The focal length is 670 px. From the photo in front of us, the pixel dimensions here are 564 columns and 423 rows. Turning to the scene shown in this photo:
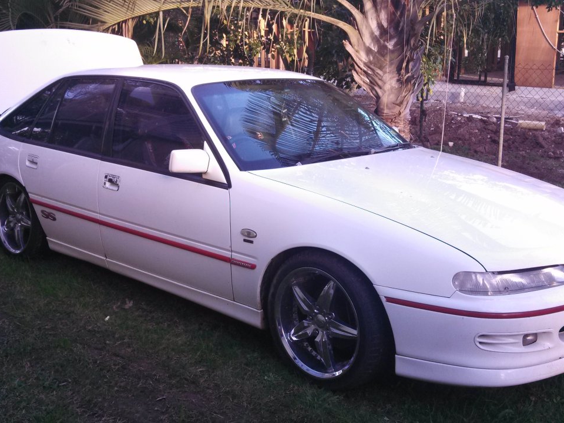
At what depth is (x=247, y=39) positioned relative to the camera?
24.4 feet

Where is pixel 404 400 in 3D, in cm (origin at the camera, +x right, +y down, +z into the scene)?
(62, 96, 344)

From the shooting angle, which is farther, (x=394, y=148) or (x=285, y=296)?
(x=394, y=148)

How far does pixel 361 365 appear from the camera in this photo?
3287 mm

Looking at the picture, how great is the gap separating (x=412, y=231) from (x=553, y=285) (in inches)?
26.5

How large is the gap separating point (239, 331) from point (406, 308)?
1.45m

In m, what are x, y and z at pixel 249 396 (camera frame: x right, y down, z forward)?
(-0.17, 0.95, 3.45)

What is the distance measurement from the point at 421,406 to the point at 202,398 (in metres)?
1.10

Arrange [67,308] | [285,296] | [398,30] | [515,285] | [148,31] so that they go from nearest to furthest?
[515,285] → [285,296] → [67,308] → [398,30] → [148,31]

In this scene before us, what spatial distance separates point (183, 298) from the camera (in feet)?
14.8

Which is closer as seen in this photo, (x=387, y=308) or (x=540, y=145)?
(x=387, y=308)

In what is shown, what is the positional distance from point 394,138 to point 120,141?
74.8 inches

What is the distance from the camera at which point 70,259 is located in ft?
18.3

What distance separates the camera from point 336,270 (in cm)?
330

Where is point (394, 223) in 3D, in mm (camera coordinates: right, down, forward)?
(532, 57, 3190)

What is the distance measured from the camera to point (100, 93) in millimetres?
4712

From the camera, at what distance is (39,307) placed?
4529mm

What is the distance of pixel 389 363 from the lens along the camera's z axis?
11.0ft

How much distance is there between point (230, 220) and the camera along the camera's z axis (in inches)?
147

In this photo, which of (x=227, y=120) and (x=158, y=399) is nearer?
(x=158, y=399)

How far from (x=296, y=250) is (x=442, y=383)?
0.97 m

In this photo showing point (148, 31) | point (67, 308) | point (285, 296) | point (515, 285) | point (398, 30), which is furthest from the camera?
point (148, 31)

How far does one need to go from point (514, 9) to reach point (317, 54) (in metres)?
3.27
